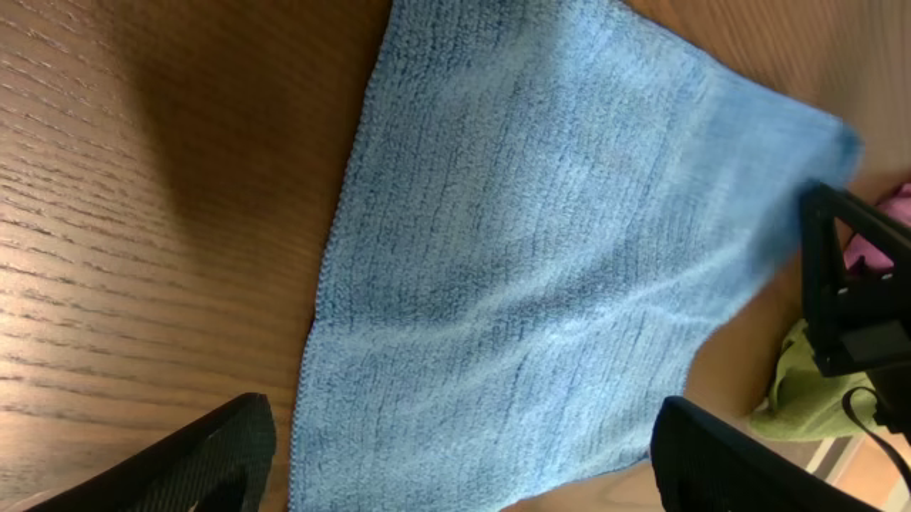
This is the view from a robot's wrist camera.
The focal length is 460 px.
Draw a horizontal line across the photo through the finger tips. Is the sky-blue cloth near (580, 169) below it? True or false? False
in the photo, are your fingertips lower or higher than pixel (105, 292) Lower
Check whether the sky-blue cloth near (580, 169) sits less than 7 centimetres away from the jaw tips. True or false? False
